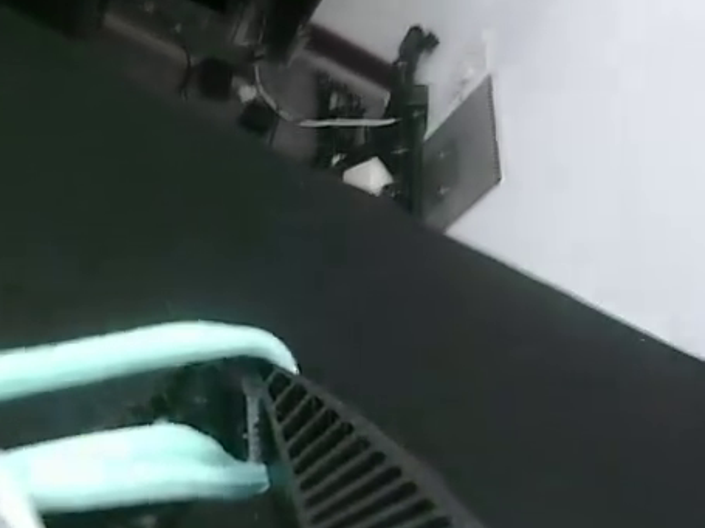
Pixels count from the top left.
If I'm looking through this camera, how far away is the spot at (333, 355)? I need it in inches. 12.3
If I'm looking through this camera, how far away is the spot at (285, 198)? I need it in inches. 13.7
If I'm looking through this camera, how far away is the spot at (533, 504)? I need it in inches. 12.8
